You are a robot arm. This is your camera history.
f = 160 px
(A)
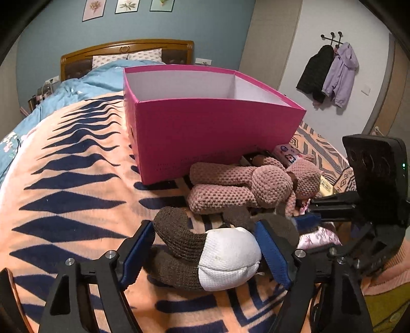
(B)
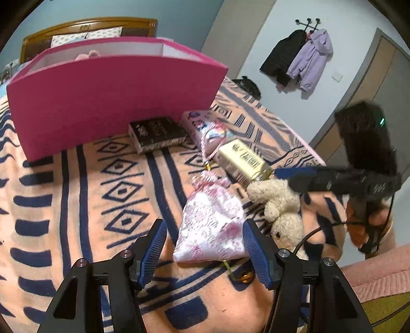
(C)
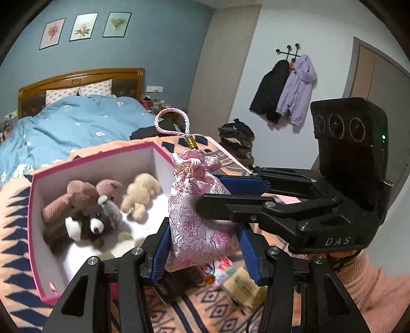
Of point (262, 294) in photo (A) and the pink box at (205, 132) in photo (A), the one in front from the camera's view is point (262, 294) in photo (A).
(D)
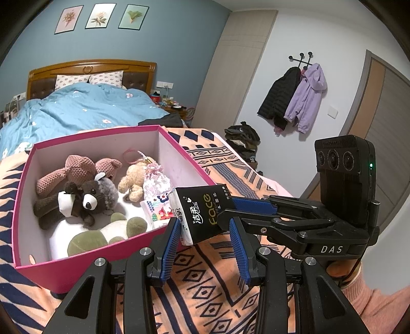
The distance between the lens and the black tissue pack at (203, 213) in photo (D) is thirteen centimetres.
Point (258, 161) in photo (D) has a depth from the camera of one hundred seventy-two centimetres.
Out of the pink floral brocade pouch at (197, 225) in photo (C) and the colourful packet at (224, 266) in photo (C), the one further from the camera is the colourful packet.
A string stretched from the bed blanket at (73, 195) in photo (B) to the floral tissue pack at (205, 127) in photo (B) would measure eighteen centimetres.
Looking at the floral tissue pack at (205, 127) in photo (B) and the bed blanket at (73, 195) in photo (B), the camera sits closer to the bed blanket.
